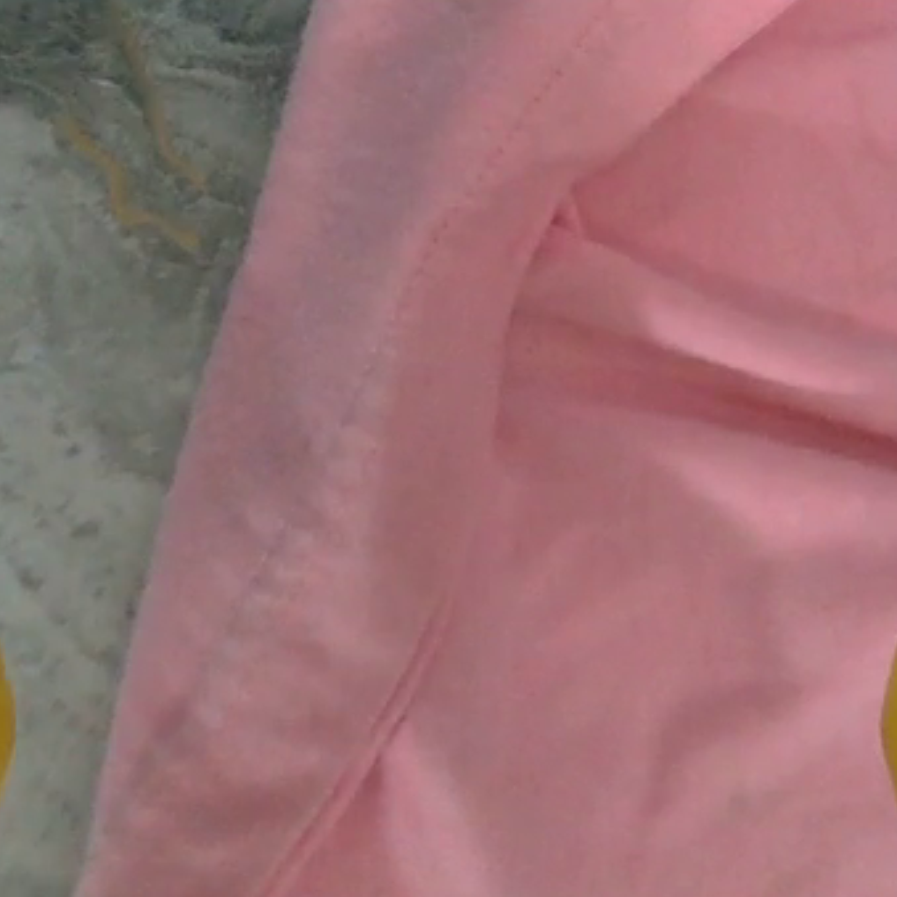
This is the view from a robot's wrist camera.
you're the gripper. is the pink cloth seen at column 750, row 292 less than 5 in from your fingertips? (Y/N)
Y.

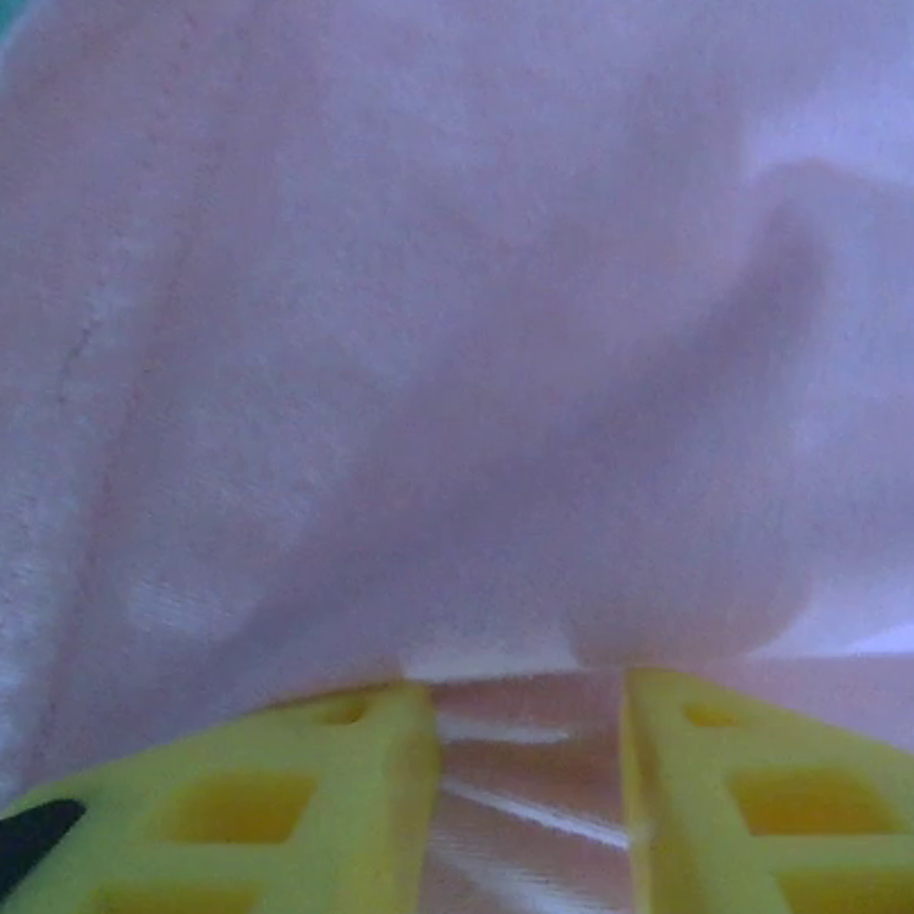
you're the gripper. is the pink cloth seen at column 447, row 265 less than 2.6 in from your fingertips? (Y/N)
Y.

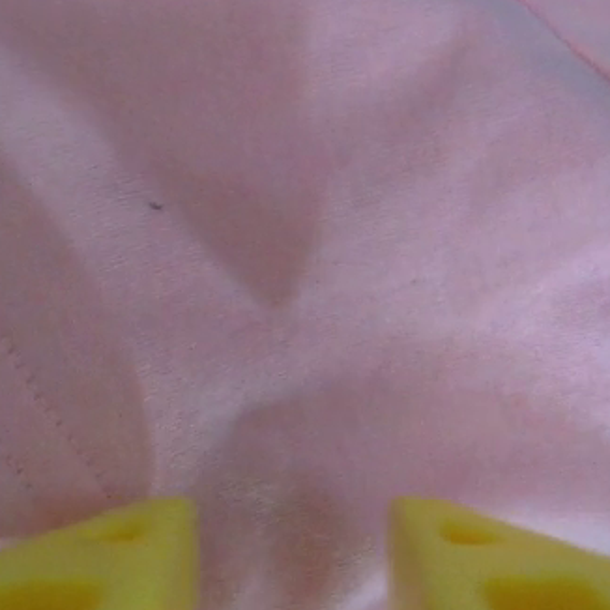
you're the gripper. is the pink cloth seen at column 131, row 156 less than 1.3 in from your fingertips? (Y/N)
N.

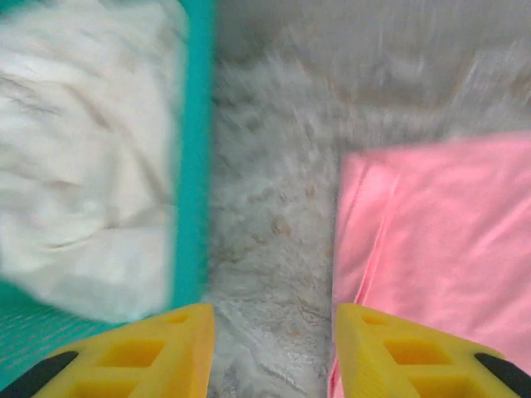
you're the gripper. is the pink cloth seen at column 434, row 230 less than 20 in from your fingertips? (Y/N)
Y.

